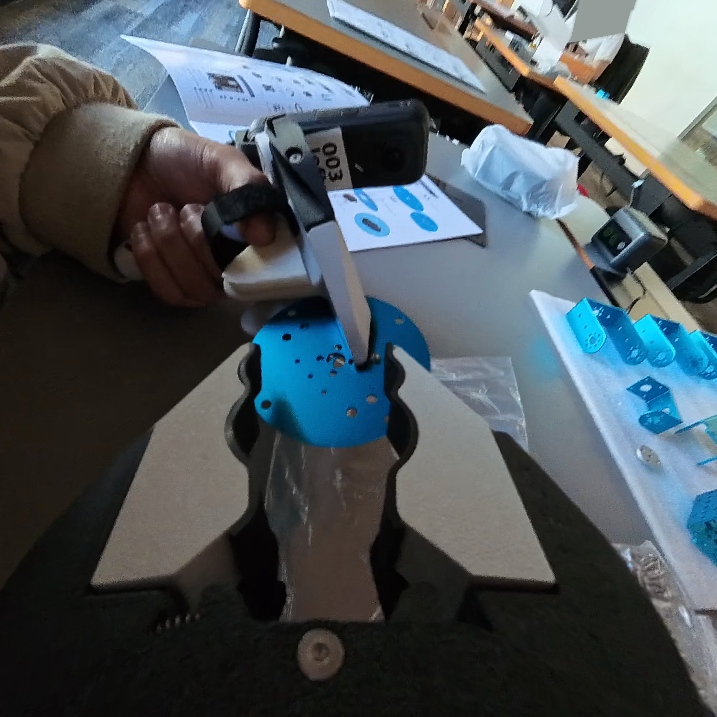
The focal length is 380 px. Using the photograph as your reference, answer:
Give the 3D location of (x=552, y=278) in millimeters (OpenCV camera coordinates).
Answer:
(239, -96, 510)

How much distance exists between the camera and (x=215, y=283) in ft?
0.706

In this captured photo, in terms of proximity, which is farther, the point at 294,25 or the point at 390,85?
the point at 390,85

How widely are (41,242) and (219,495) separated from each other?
239 millimetres

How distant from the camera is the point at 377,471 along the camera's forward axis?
0.229m

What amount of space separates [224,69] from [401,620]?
0.590 meters

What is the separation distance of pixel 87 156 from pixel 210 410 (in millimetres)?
202

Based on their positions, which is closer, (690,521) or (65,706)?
(65,706)

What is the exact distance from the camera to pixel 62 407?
0.586ft

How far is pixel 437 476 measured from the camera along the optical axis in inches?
3.16

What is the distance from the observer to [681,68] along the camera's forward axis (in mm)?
4625

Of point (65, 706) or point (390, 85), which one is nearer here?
point (65, 706)

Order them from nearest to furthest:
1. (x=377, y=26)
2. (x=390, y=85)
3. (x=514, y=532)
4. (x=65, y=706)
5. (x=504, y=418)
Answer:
(x=65, y=706) → (x=514, y=532) → (x=504, y=418) → (x=390, y=85) → (x=377, y=26)

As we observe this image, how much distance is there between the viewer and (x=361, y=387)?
15.9cm

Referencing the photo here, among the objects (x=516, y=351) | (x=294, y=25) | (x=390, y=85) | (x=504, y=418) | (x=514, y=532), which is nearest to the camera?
(x=514, y=532)

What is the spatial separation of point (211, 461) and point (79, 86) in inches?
10.53

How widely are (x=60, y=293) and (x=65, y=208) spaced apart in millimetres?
48

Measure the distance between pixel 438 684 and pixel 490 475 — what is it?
0.044m

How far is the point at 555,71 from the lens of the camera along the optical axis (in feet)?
7.735

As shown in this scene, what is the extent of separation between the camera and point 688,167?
5.354ft

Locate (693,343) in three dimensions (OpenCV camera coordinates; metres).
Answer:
(0.374, -0.013, 0.469)

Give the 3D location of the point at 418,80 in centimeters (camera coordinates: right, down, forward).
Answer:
(13.5, -64.4, 97.8)

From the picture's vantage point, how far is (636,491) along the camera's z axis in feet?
1.006
